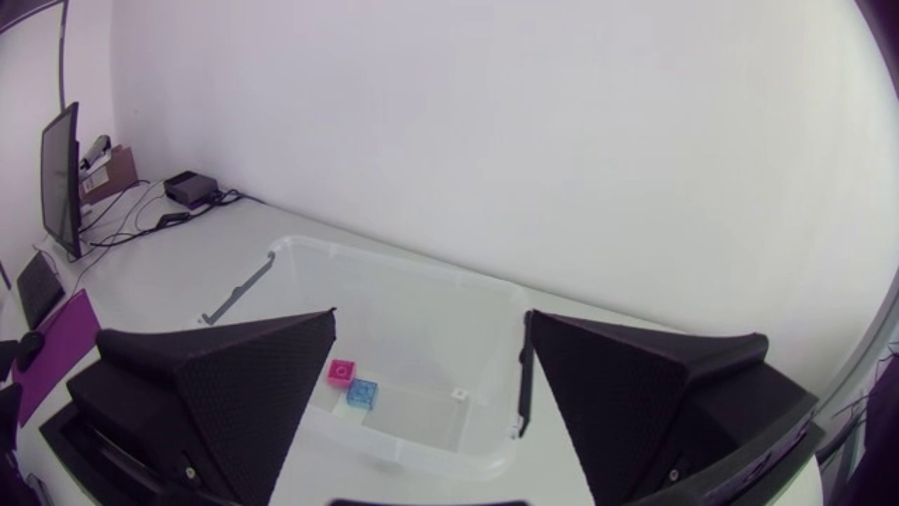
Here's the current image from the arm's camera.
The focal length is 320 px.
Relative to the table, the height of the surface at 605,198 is 0.200 m.
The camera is 0.369 m above the table.
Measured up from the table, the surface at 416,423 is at 0.000 m.
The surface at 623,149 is 0.286 m above the table.
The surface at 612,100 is 0.355 m above the table.
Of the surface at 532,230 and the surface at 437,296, the surface at 437,296 is higher.
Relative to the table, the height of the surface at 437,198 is 0.124 m.
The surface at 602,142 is 0.287 m above the table.
